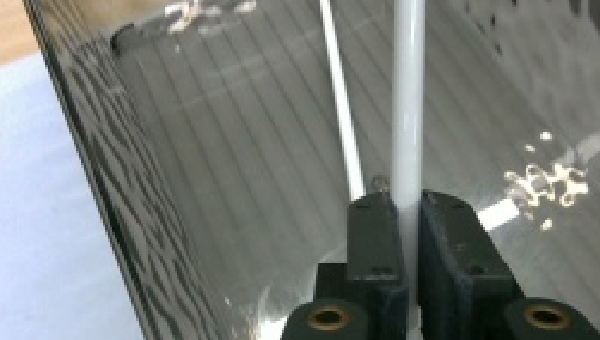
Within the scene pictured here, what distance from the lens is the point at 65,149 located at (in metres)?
0.23

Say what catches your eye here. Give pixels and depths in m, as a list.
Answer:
- white chopstick (407,56): 0.099 m

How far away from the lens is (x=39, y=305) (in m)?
0.20

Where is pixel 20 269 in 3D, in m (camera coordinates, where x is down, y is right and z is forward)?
(0.038, -0.105, 0.208)

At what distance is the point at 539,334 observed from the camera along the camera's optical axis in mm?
62

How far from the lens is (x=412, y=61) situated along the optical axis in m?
0.10

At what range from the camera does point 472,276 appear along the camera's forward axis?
0.232 feet

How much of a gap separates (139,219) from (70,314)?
0.238ft

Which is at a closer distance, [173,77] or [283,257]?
[283,257]

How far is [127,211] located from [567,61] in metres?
0.15

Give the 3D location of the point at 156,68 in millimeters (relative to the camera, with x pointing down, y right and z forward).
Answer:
(-44, -62, 241)

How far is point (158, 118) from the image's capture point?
229mm

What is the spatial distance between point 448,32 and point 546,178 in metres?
0.08

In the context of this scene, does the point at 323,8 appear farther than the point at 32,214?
Yes

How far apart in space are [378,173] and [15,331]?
145 mm

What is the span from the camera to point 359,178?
0.20 m

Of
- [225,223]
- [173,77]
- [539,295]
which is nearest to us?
[539,295]

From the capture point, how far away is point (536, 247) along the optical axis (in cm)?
18.0
